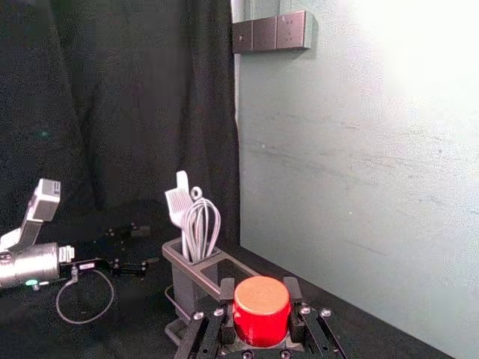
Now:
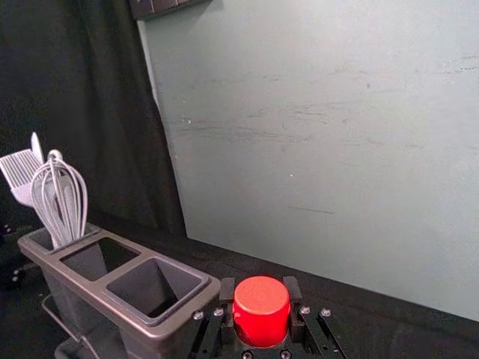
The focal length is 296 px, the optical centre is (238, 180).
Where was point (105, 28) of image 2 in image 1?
[208, 59]
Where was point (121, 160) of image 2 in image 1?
[198, 169]
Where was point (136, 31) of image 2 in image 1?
[232, 62]
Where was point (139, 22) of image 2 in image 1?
[236, 54]
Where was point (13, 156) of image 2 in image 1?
[175, 192]
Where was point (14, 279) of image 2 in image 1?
[143, 268]
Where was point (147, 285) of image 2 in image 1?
hidden
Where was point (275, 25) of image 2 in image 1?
[361, 82]
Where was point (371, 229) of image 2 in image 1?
[419, 277]
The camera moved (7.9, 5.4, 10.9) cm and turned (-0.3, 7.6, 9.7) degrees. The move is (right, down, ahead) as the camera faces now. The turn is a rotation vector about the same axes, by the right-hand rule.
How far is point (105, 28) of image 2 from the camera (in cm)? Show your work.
Same point in image 1: (208, 59)
Lens distortion: small
Without the rotation = (208, 59) rotated by (0.3, -7.6, -9.7) degrees = (147, 64)
Parallax in x = 147 - 105 = 42 px
Pixels from centre = 147 - 238 = -91 px
Depth = (focal length × move right - pixels from centre × move ahead) / parallax = (296 × 7.9 - (-91) × 10.9) / 42 = (2338.4 - (-991.9)) / 42 = 3330.3 / 42 = 79.3 cm
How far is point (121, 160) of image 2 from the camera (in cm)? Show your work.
Same point in image 1: (198, 169)
Lens distortion: small
Without the rotation = (198, 169) rotated by (0.3, -7.6, -9.7) degrees = (156, 178)
Parallax in x = 156 - 121 = 35 px
Pixels from centre = 156 - 238 = -82 px
Depth = (focal length × move right - pixels from centre × move ahead) / parallax = (296 × 7.9 - (-82) × 10.9) / 35 = (2338.4 - (-893.8)) / 35 = 3232.2 / 35 = 92.3 cm
